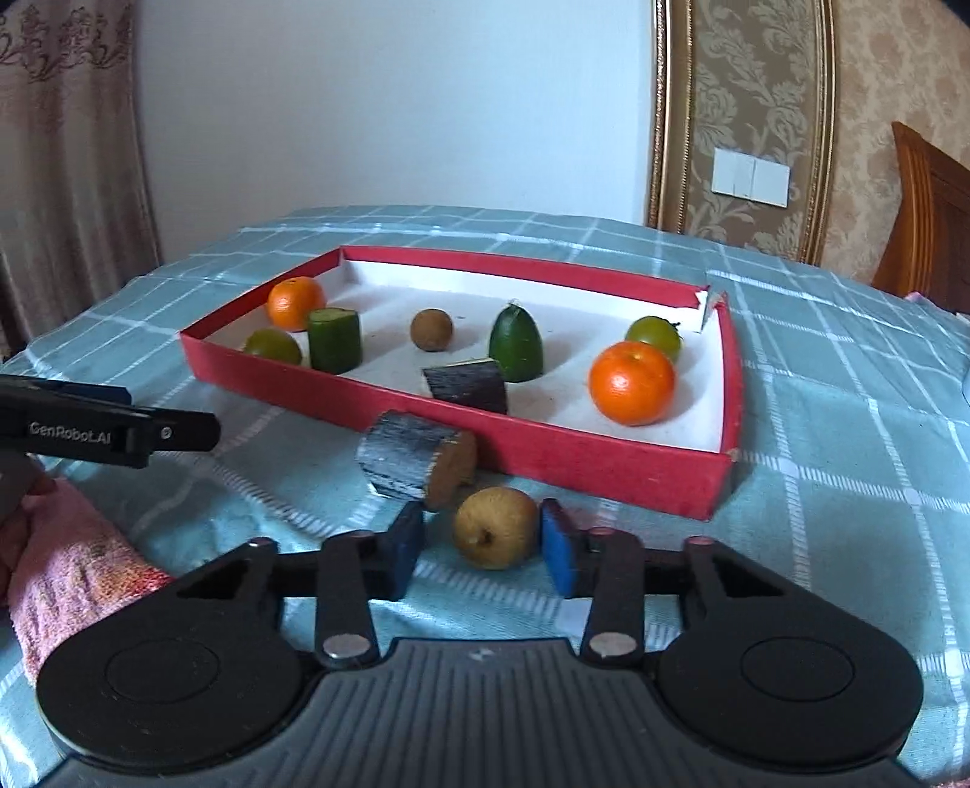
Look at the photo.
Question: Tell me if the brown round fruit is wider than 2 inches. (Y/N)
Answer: N.

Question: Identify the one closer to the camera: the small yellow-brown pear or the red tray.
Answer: Of the small yellow-brown pear and the red tray, the one in front from the camera's view is the small yellow-brown pear.

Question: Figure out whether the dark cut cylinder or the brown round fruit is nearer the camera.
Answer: For the brown round fruit versus the dark cut cylinder, closer to the camera is the dark cut cylinder.

